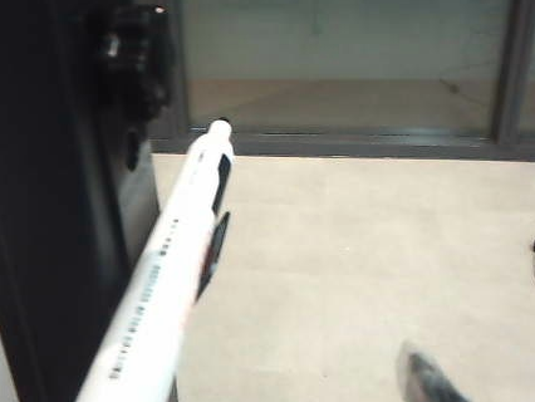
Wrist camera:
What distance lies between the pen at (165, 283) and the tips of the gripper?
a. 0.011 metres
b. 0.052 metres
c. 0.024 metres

c

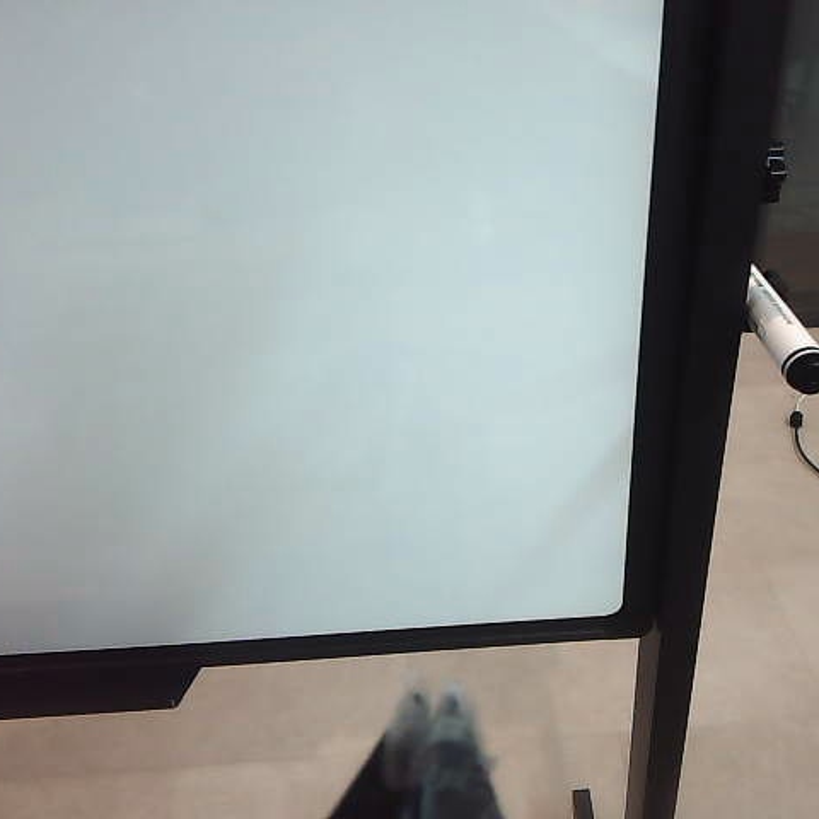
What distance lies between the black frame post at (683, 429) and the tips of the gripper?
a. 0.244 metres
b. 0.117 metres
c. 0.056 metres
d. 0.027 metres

a

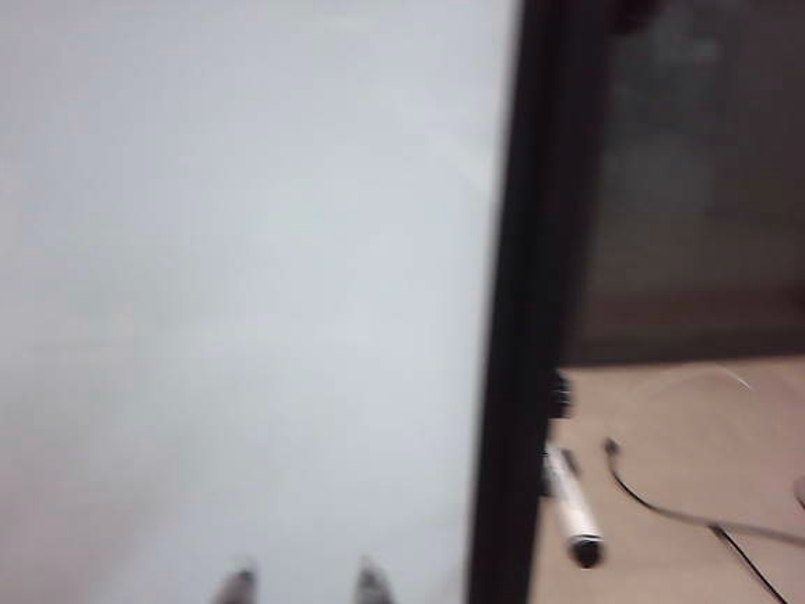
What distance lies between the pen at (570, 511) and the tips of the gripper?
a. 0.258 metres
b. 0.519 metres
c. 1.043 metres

a

